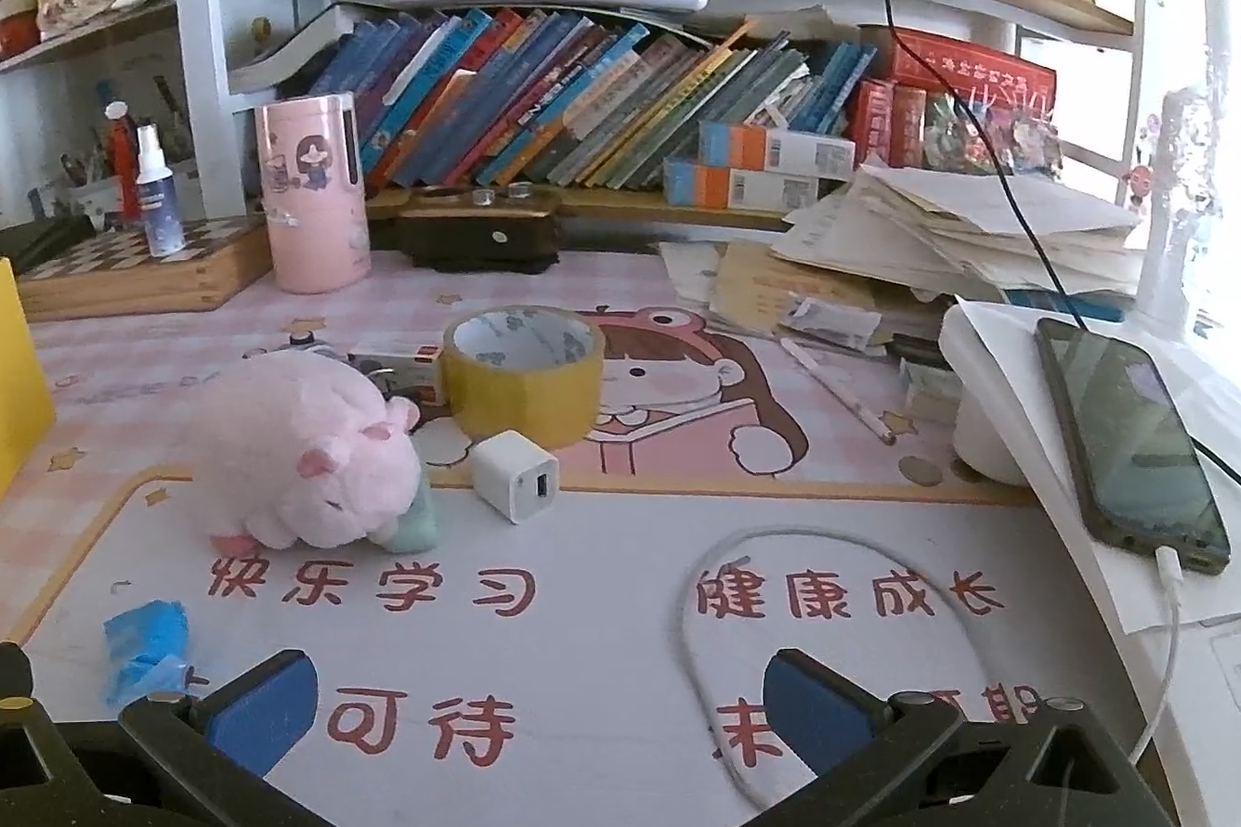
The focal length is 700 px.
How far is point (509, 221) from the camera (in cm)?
52.8
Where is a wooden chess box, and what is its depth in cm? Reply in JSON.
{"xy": [137, 274], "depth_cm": 50.6}
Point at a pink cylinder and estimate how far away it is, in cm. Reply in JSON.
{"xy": [313, 190], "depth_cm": 48.5}
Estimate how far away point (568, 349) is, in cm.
38.4
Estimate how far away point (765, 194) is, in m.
0.581
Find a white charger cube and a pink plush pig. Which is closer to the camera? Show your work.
White charger cube: at (515, 475), depth ≈ 28.1 cm
Pink plush pig: at (313, 459), depth ≈ 22.6 cm
Comparison: 22.6 < 28.1
Answer: pink plush pig
